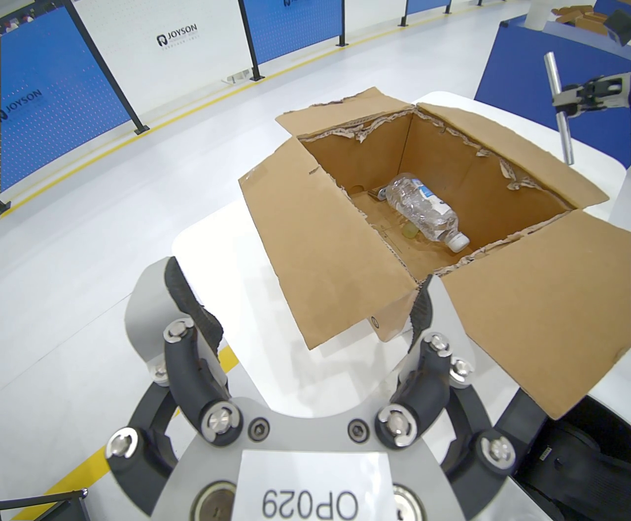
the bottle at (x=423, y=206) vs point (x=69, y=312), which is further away Point (x=69, y=312).
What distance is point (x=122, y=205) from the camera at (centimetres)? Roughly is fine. 159 centimetres.
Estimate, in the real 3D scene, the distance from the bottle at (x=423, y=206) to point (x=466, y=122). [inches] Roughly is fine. 6 inches.
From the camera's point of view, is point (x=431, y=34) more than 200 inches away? No.
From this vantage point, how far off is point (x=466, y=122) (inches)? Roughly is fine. 14 inches.
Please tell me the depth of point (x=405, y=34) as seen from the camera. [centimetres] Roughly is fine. 318 centimetres.
